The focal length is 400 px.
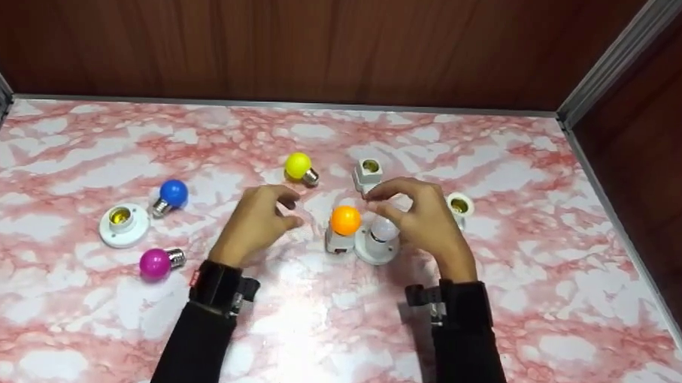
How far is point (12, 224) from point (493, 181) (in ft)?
2.702

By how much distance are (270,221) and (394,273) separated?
0.233 m

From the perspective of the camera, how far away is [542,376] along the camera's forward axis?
0.580 metres

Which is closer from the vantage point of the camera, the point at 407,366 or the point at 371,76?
the point at 407,366

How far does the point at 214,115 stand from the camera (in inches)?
29.73

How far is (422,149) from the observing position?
798 millimetres

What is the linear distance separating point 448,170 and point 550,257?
0.223 meters

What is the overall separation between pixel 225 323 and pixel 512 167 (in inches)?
24.17

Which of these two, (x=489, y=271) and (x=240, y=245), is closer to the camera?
(x=240, y=245)

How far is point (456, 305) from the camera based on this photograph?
19.17 inches

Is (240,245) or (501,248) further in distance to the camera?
(501,248)

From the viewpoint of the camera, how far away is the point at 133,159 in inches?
26.41

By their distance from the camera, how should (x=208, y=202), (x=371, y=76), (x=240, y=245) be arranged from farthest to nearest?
1. (x=371, y=76)
2. (x=208, y=202)
3. (x=240, y=245)

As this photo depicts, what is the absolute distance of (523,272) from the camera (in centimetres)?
67.3

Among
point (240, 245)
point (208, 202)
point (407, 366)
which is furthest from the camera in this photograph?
point (208, 202)

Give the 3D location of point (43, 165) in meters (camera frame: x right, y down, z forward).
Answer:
(-0.508, -0.045, 0.631)

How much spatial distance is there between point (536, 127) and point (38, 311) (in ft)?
3.141

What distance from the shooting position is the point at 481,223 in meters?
0.714

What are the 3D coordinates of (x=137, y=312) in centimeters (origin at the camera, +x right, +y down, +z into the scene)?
(-28.5, 17.0, 52.4)

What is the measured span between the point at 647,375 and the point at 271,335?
1.775 ft

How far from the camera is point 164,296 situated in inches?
21.37

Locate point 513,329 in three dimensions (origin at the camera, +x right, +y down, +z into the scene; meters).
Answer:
(0.255, 0.205, 0.612)

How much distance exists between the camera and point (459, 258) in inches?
19.93
